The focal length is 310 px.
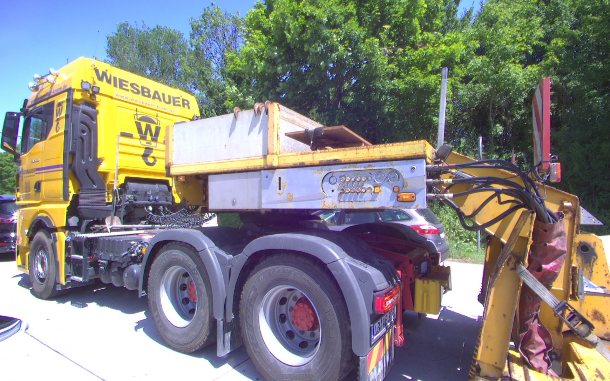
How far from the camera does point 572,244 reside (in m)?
1.77

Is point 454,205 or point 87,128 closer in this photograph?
point 454,205

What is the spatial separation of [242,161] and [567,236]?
219cm

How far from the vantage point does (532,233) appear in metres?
1.95

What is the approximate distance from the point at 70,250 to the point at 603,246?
19.2 feet

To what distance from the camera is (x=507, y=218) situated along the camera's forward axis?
213cm

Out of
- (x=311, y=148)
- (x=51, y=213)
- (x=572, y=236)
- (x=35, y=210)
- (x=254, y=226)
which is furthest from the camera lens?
(x=35, y=210)

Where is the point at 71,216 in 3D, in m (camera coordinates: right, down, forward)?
(-3.55, 0.30, 4.75)

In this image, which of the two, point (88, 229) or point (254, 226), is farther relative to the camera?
point (88, 229)

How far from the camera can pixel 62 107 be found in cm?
462

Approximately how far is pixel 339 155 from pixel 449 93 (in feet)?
3.02

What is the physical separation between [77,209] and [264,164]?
393cm

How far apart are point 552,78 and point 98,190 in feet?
18.0

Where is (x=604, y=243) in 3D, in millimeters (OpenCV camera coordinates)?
(2038, 310, 2128)

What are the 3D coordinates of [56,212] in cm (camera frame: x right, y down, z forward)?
(-362, 23, 455)

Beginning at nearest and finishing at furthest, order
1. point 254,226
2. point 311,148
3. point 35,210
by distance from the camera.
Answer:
point 311,148 → point 254,226 → point 35,210

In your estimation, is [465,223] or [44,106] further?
[44,106]

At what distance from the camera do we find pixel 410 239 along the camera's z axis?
375cm

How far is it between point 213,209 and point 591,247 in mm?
3267

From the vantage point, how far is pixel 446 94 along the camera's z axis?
227 centimetres

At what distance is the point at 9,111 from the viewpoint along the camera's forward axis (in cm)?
522

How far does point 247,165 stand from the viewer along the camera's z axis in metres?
2.51

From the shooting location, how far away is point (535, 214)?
67.4 inches
